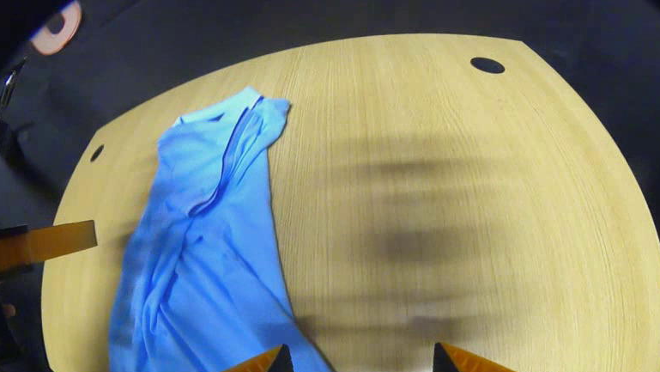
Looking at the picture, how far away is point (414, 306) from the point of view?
17.9 cm

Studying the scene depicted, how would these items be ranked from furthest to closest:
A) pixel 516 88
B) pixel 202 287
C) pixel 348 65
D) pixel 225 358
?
pixel 348 65 > pixel 516 88 > pixel 202 287 > pixel 225 358

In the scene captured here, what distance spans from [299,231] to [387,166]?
108 millimetres

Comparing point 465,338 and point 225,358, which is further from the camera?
point 225,358

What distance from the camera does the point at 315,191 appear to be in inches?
10.33

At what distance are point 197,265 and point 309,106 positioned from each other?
0.827 feet

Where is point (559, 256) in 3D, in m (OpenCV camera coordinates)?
(0.196, 0.058, 0.168)

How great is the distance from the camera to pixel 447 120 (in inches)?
11.13

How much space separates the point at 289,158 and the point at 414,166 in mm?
131

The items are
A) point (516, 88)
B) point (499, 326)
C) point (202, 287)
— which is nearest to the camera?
point (499, 326)

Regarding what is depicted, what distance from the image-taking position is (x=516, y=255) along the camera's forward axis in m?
0.180

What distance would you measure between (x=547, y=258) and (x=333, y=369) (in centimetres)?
20.6

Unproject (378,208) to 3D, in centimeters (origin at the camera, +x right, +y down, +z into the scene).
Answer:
(4.2, 2.2, 23.6)

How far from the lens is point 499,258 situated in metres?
0.183

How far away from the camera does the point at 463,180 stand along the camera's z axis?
0.233 meters

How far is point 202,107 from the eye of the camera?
1.415 feet

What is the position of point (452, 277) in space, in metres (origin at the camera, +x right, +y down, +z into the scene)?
(0.094, 0.077, 0.185)

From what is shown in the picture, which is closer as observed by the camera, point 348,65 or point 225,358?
point 225,358

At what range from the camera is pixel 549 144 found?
0.776 feet

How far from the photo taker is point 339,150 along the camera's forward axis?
287 millimetres

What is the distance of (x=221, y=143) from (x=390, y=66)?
26.8 cm

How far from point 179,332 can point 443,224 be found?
0.892ft

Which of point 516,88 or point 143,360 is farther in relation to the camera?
point 516,88
